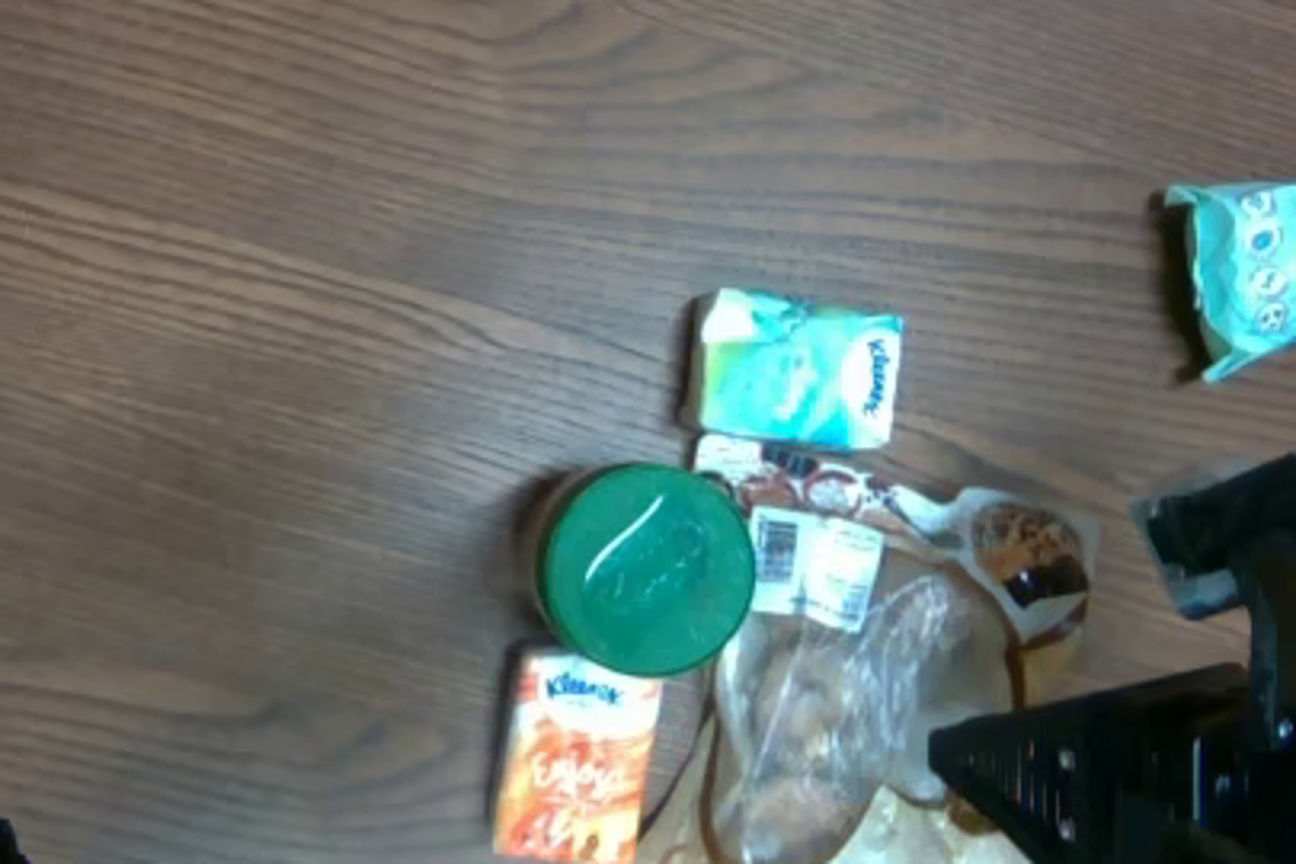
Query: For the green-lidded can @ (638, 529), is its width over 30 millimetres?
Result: yep
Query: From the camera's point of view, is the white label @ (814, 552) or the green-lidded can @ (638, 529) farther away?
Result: the white label
